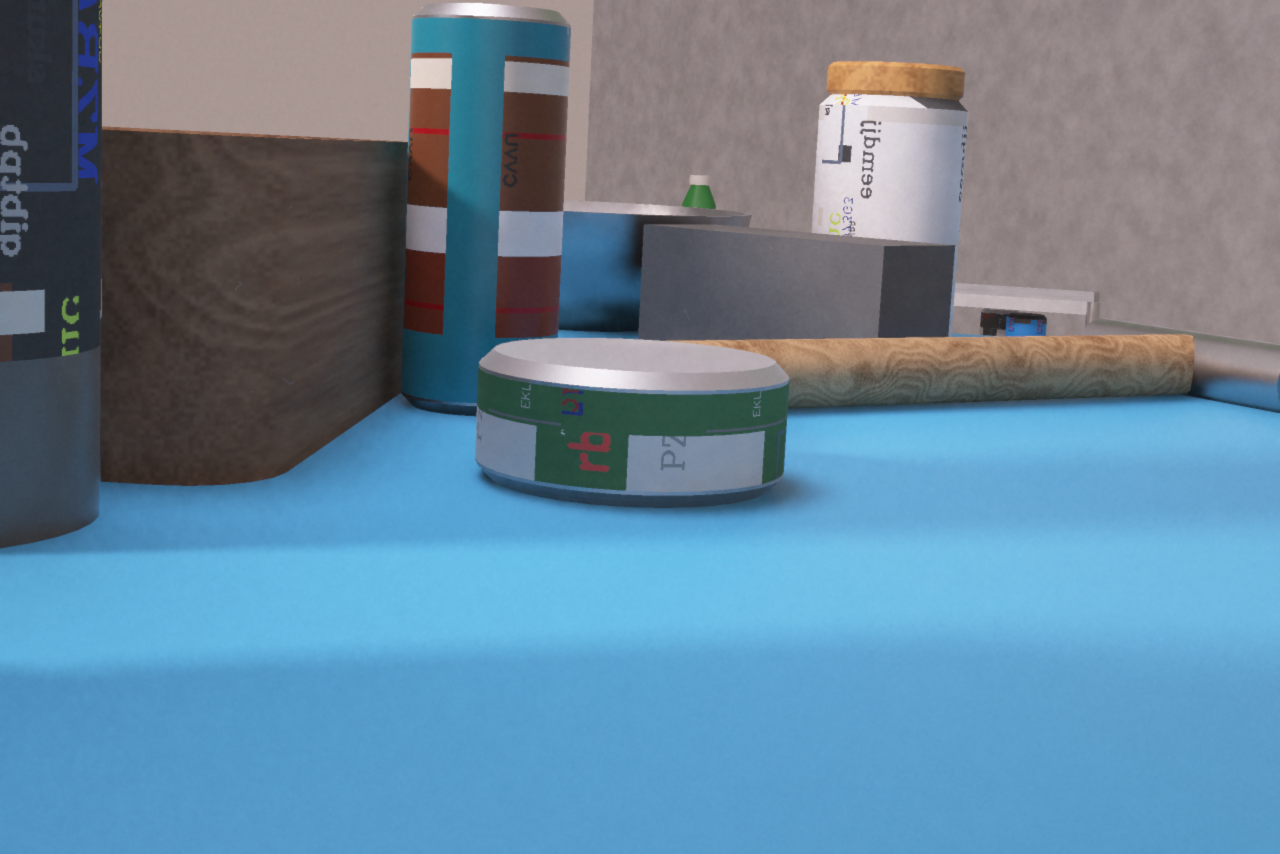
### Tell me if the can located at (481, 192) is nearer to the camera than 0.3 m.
No

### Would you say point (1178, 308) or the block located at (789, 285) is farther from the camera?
Point (1178, 308)

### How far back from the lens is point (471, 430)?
Around 0.569 m

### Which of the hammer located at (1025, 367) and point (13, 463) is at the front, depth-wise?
Point (13, 463)

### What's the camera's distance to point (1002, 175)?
Around 4.183 m

